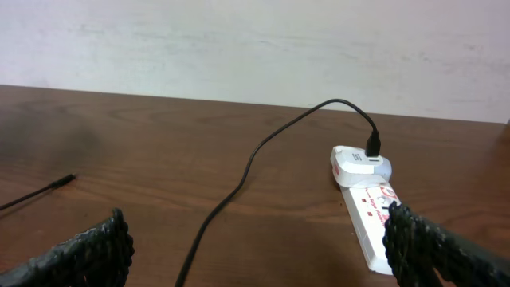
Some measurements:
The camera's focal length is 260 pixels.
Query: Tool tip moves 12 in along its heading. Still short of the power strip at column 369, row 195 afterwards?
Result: No.
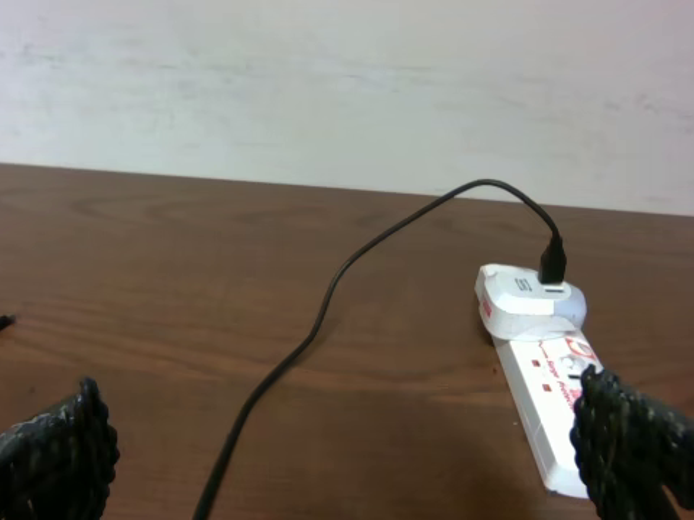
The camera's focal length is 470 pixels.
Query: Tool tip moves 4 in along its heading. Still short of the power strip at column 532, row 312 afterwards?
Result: Yes.
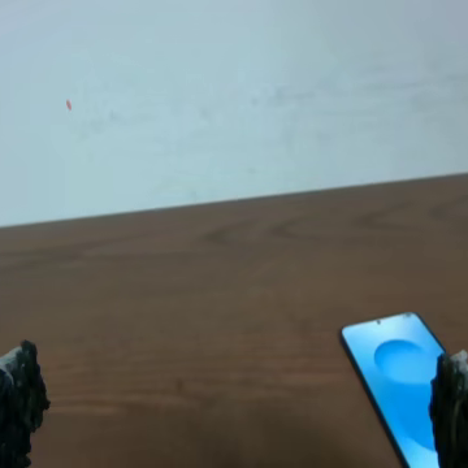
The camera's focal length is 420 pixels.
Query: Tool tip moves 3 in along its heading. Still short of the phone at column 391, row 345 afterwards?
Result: Yes.
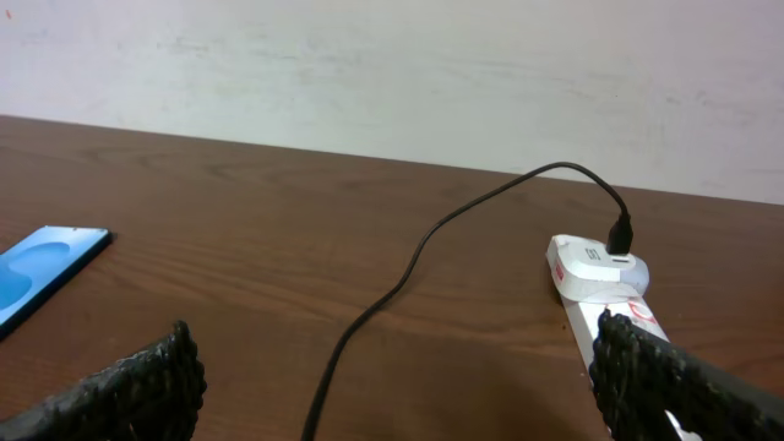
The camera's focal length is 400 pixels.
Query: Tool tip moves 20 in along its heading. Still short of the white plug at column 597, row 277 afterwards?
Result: No.
